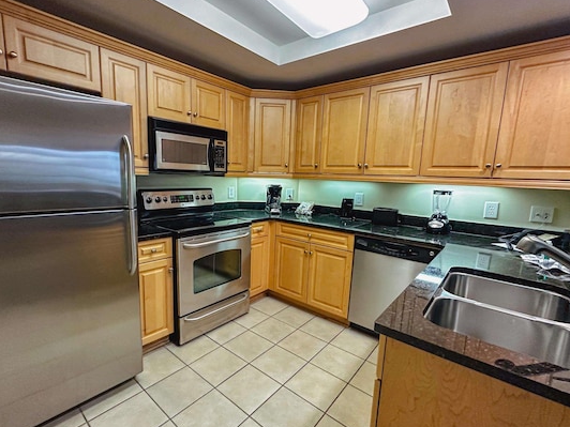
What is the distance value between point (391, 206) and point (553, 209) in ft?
3.57

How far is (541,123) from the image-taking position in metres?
1.84

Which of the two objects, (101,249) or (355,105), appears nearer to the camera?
(101,249)

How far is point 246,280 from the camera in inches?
101

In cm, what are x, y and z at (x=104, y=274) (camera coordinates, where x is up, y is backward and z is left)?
(-34, -148, 101)

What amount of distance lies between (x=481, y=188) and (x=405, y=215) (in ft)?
1.97

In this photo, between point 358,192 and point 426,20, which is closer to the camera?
point 426,20

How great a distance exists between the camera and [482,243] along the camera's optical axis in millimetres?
2063

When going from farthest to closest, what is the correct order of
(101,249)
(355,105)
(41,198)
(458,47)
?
(355,105), (458,47), (101,249), (41,198)

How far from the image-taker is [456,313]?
1.15 m

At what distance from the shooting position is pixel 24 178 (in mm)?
1165

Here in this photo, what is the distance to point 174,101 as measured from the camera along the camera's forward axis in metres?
2.15

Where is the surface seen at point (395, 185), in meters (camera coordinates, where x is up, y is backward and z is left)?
(0.26, -2.66, -1.03)

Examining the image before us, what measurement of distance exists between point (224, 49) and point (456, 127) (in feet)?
6.11

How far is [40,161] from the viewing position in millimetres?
1202

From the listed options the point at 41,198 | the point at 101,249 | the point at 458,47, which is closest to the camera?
the point at 41,198

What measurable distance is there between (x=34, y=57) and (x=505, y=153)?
2952 mm

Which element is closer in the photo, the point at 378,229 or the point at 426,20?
the point at 426,20

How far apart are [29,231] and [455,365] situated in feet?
5.66

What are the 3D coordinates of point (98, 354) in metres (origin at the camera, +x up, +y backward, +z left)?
(-0.81, -1.50, 1.07)

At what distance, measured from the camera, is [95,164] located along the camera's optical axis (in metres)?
1.38

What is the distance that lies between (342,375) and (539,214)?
5.99ft

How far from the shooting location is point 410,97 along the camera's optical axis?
2270 millimetres
